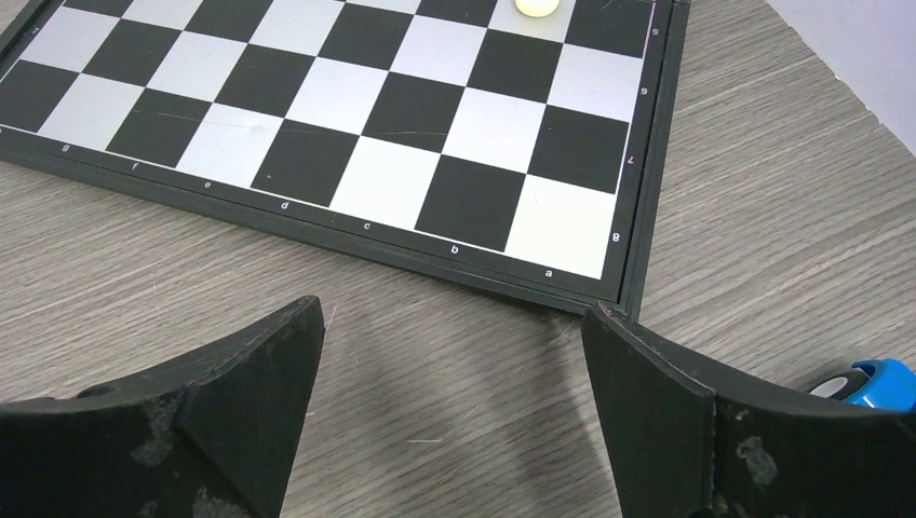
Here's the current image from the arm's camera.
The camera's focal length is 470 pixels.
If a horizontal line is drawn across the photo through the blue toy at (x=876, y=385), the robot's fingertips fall above it.
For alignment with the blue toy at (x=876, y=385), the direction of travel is right.
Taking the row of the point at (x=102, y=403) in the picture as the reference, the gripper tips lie above it.
